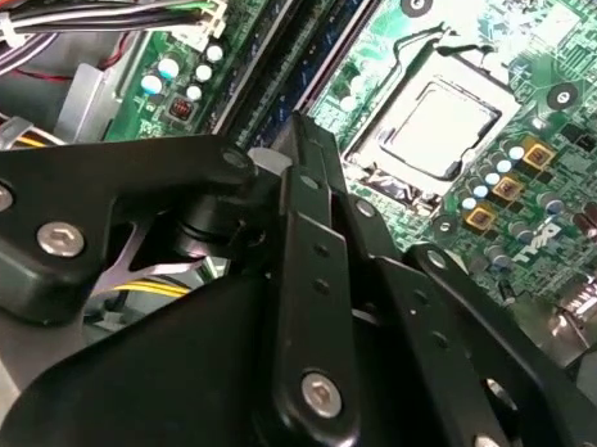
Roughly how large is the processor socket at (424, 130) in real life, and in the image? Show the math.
True span ~ 6.4 cm
Opposite edges: (379, 190), (474, 66)
Apparent span = sqrt((474 - 379)**2 + (190 - 66)**2) = 156 px
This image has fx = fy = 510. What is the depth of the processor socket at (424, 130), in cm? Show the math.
Depth = focal length * true span / apparent span = 510 * 6.4 / 156 = 20.9 cm
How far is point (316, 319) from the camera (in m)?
0.078
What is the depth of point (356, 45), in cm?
19.3
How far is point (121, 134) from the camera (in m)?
0.215
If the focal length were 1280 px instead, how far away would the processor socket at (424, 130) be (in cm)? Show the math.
Depth = focal length * true span / apparent span = 1280 * 6.4 / 156 = 52.5 cm
